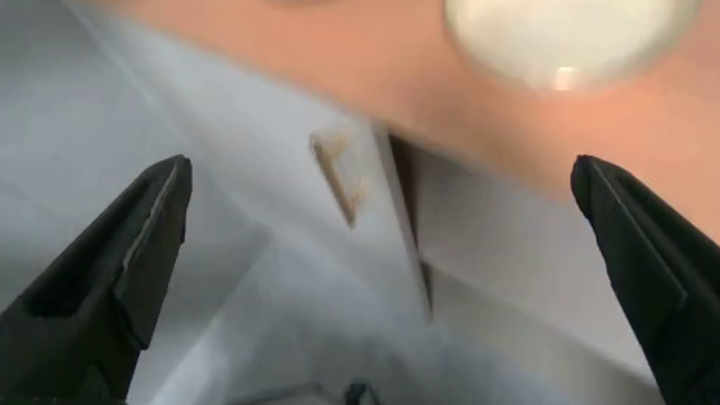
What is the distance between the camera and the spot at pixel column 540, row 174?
I'd say 27.0 cm.
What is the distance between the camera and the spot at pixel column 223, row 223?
I'd say 95.9 cm.
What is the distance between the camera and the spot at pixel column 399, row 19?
I'd say 35.9 cm.
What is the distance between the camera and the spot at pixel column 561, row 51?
I'd say 31.2 cm.
